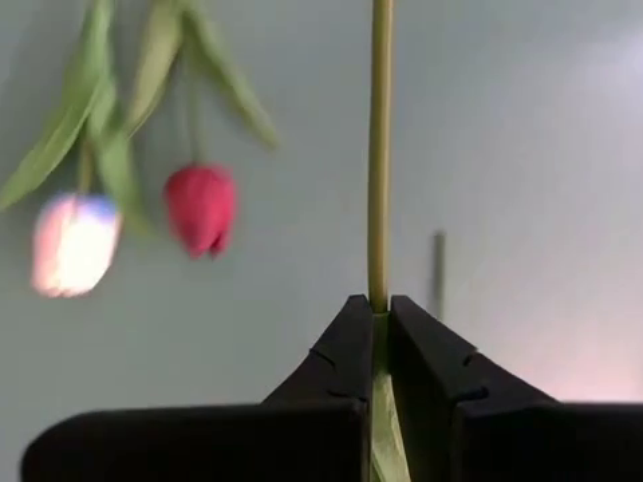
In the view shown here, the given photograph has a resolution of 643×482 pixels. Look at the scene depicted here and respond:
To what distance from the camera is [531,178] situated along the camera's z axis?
0.993 ft

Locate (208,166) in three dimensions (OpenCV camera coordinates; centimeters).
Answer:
(-5.6, -3.7, 22.0)

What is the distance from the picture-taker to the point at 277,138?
248 mm

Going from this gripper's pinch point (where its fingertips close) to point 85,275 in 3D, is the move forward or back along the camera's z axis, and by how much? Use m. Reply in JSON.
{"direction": "forward", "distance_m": 0.094}

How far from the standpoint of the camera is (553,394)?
31.7cm

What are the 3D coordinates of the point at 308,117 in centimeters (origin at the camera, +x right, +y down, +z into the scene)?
(-0.7, -7.2, 25.3)

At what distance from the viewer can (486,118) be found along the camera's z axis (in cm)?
29.0

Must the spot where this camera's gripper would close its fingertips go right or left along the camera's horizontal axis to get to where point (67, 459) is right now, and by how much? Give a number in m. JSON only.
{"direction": "left", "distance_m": 0.038}

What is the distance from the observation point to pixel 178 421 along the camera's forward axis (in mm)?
35

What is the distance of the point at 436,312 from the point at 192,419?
0.869 feet

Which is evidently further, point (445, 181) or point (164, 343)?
point (445, 181)

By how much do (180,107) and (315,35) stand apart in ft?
0.291

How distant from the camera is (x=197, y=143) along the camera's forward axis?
0.236 metres

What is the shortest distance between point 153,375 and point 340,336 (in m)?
0.186

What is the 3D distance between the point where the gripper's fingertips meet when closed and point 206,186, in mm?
134

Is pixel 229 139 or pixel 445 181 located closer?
pixel 229 139

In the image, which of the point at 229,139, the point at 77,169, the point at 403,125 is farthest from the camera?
the point at 403,125

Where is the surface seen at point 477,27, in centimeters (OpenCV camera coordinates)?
(10.5, -14.4, 28.5)

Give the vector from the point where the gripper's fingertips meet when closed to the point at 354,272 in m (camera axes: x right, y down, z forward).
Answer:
(0.003, 0.001, 0.157)

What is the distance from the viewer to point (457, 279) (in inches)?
11.32

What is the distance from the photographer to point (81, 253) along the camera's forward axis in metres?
0.198

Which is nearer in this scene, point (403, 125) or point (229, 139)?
point (229, 139)

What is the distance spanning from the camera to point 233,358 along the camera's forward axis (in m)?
0.245

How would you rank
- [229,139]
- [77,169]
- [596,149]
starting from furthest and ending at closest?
[596,149] → [229,139] → [77,169]

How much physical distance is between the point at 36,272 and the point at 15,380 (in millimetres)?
59

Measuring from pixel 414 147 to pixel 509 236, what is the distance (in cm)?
9.6

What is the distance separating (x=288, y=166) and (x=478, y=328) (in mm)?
170
